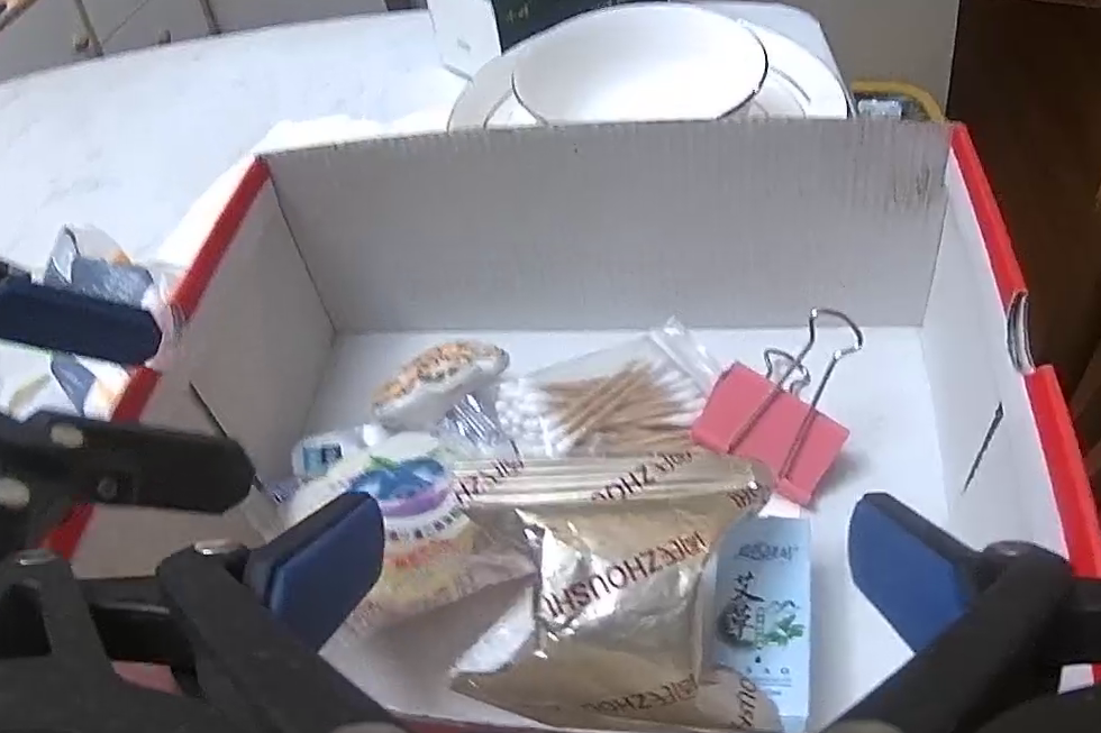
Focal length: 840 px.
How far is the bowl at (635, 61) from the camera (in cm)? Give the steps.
Real size ≈ 11.9 cm
Edge pixels: (514, 66), (768, 58)
Apparent size = sqrt((768 - 514)^2 + (66 - 58)^2) = 254 px
Depth = focal length * real size / apparent size = 840 * 11.9 / 254 = 39.4 cm
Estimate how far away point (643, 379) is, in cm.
32.4
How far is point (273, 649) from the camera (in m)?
0.068
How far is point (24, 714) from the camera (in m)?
0.049
